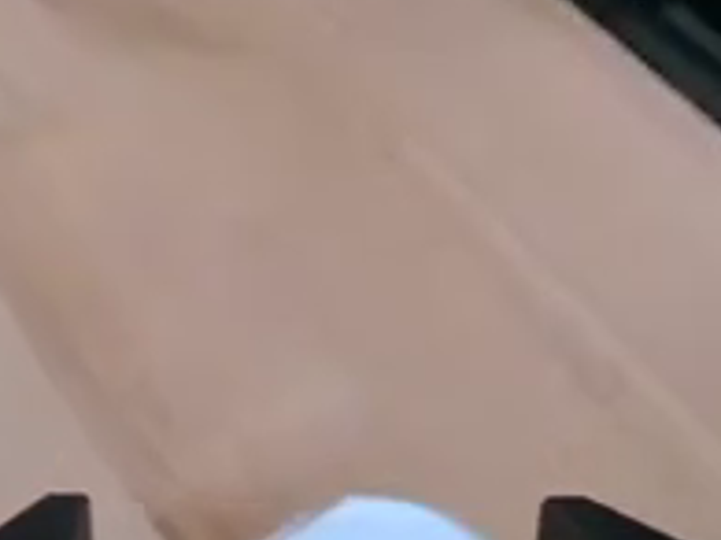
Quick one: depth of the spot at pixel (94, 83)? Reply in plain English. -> Somewhere near 25.8 cm.
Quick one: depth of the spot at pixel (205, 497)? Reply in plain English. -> Somewhere near 20.2 cm.
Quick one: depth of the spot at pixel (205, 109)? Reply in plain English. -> Somewhere near 25.7 cm.
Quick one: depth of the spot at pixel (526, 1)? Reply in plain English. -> Somewhere near 28.9 cm.
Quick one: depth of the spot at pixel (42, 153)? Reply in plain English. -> Somewhere near 24.4 cm.
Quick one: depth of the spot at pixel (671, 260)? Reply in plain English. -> Somewhere near 24.6 cm.
